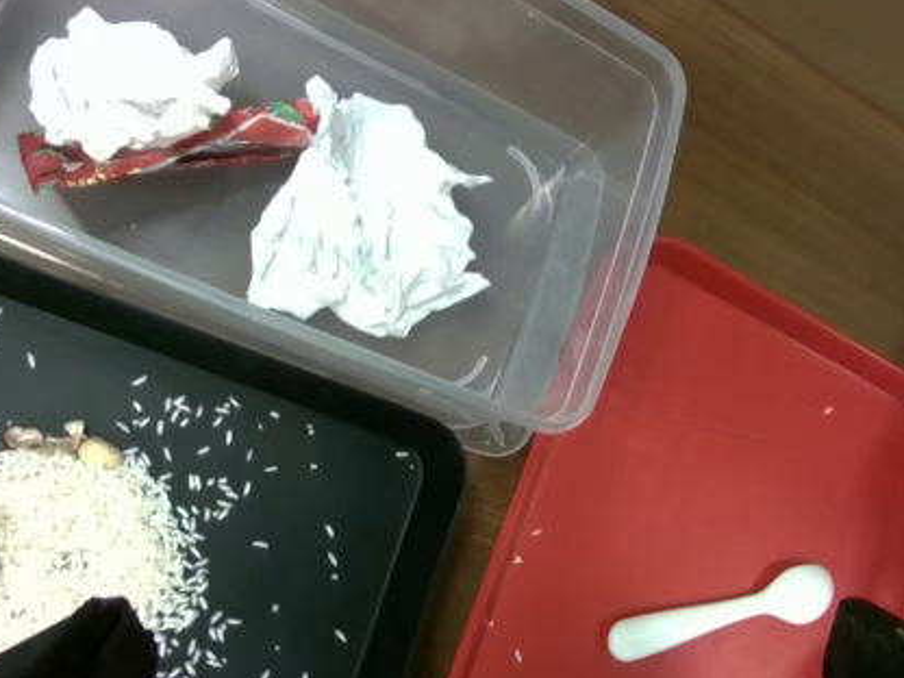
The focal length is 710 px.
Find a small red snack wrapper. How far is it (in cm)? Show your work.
Position in the image: (264, 133)
Opposite edges: (23, 163), (316, 127)
Size in pixels = √((316 - 23)² + (163 - 127)²) = 295 px
Actual size ≈ 12.4 cm
Distance from the camera = focal length · actual size / size in pixels = 710 · 12.4 / 295 = 29.8 cm
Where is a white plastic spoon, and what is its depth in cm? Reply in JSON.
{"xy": [796, 600], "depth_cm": 41.4}
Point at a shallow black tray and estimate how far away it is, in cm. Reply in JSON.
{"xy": [366, 479], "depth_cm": 34.6}
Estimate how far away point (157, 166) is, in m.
0.304
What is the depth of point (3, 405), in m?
0.297
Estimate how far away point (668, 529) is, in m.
0.398
